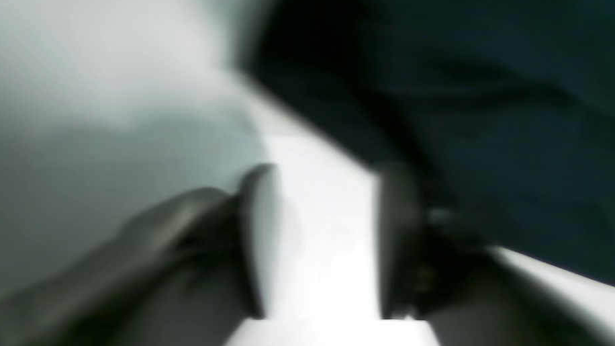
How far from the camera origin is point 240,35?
0.145 meters

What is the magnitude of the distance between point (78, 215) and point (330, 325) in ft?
0.329

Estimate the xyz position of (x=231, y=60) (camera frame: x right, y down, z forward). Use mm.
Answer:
(-29, -43, 143)

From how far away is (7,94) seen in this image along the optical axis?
0.118 meters

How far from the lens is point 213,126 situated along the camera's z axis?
139 mm

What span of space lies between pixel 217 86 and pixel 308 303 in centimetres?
9.2

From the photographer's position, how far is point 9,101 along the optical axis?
11.8 cm

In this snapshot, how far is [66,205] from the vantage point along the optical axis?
0.122 metres

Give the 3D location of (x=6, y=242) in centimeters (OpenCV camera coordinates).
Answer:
(-9.1, 2.1, 11.6)

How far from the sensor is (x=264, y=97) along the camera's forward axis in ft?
0.481

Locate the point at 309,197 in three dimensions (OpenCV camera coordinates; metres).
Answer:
(0.001, 0.010, 0.149)

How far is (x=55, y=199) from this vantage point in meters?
0.121

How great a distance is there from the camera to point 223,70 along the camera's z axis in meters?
0.142

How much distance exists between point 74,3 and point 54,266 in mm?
86

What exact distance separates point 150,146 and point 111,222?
0.094 feet

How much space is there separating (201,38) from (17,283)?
100 mm

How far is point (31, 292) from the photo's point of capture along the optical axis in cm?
11.6

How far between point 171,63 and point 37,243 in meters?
0.073
